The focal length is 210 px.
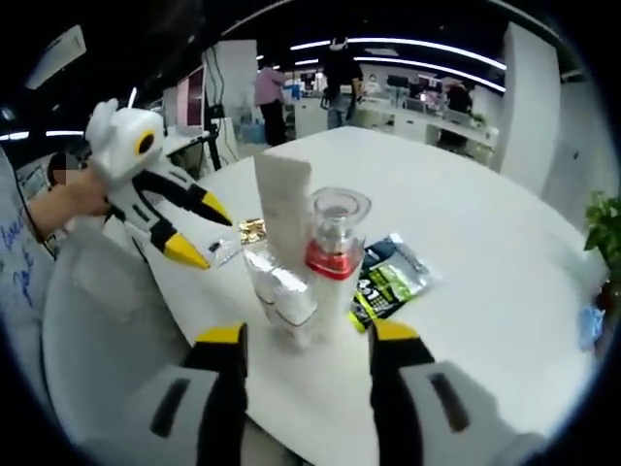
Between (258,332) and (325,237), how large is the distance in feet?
0.53

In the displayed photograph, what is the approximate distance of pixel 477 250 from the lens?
0.29 m

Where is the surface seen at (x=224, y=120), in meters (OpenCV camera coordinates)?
(-0.856, -1.127, 1.730)

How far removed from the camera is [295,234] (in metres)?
0.15

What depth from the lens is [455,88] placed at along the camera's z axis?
86.65 inches

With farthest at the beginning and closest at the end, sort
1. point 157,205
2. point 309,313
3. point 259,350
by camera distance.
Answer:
point 157,205
point 259,350
point 309,313

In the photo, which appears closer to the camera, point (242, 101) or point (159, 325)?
point (159, 325)

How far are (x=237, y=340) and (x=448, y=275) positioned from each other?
1.024 feet

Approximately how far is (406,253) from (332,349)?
190mm

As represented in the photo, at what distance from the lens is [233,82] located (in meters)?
3.23

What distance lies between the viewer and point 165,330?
8.21 inches

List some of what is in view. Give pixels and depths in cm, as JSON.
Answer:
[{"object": "red collar", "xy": [333, 254], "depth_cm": 13.2}]

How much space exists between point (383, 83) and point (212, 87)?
408.2 cm

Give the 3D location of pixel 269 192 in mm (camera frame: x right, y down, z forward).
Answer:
(-30, -29, 150)

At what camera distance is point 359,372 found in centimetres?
17.5

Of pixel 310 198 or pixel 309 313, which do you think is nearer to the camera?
pixel 310 198

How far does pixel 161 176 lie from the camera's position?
18.0 cm

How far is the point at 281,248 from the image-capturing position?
16.8cm
